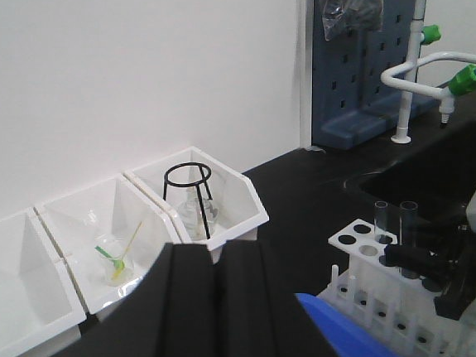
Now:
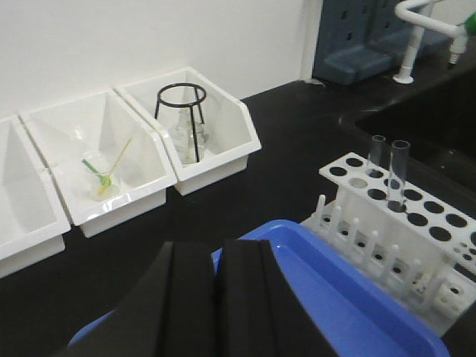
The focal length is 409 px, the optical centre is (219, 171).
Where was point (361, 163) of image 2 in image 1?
[369, 229]
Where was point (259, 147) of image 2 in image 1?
[267, 218]
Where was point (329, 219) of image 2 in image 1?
[345, 289]
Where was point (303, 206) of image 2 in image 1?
[318, 276]
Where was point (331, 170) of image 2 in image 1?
[340, 238]
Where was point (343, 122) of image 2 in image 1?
[347, 186]
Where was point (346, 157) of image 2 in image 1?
[353, 224]
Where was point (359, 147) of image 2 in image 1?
[365, 212]
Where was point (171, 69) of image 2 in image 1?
[177, 150]
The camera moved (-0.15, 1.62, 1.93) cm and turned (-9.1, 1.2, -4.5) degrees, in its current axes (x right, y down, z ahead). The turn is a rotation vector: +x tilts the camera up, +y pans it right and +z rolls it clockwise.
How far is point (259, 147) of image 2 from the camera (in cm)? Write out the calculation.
Same point in image 1: (267, 218)
Lens distortion: small
Without the rotation = (267, 218) rotated by (9.1, -1.2, 4.5) degrees = (257, 156)
Shift in y = 156 − 147 = 9 px, too small to triangulate
Depth ≈ 66.8 cm
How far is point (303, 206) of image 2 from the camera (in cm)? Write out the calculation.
Same point in image 1: (318, 276)
Lens distortion: small
Without the rotation = (318, 276) rotated by (9.1, -1.2, 4.5) degrees = (301, 215)
Shift in y = 215 − 206 = 9 px, too small to triangulate
Depth ≈ 63.9 cm
